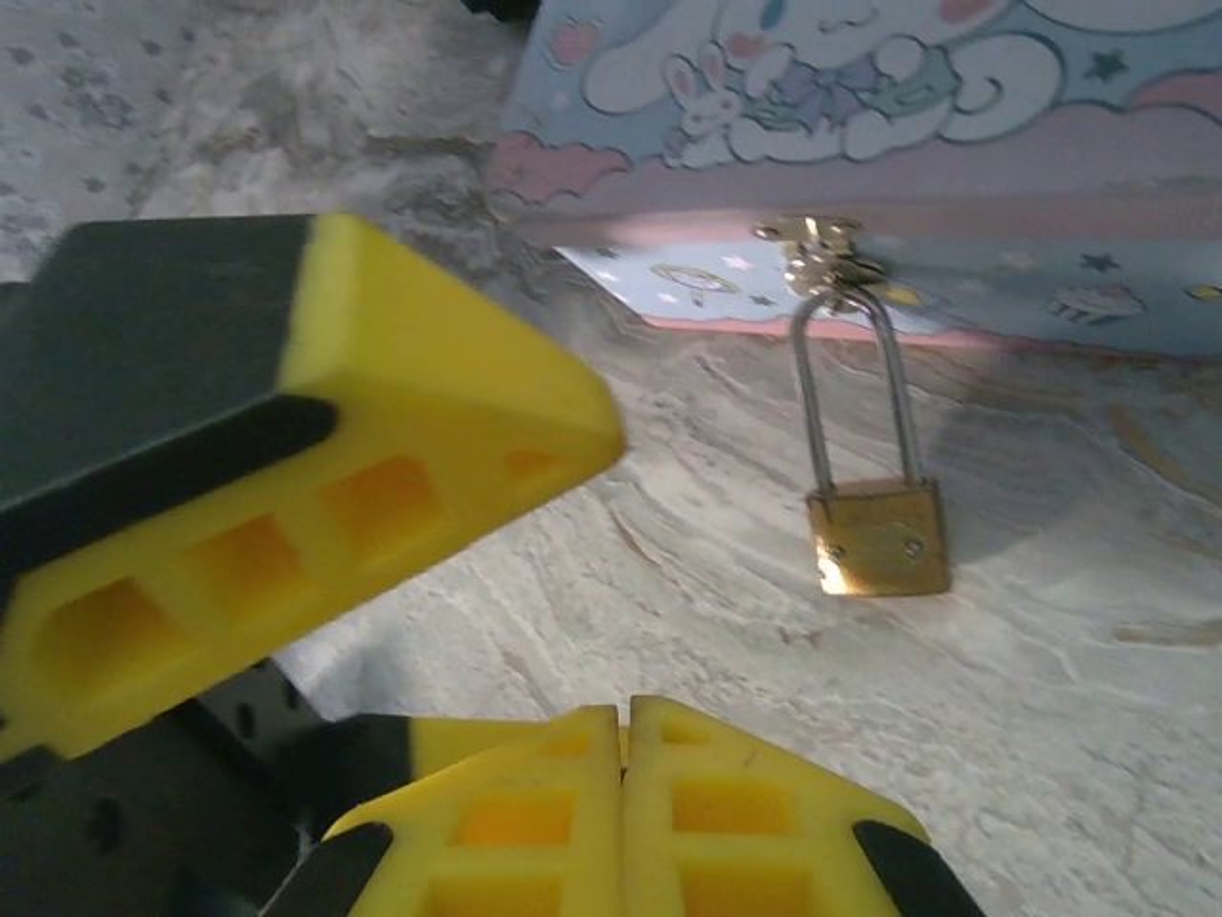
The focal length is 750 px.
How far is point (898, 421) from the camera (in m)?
0.174
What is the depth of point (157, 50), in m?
0.549
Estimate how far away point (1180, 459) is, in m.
0.159
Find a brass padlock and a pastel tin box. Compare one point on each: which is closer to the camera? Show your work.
Brass padlock: at (881, 543), depth ≈ 17.2 cm
Pastel tin box: at (1020, 151), depth ≈ 11.9 cm
Compare the depths: 11.9 < 17.2
Answer: pastel tin box
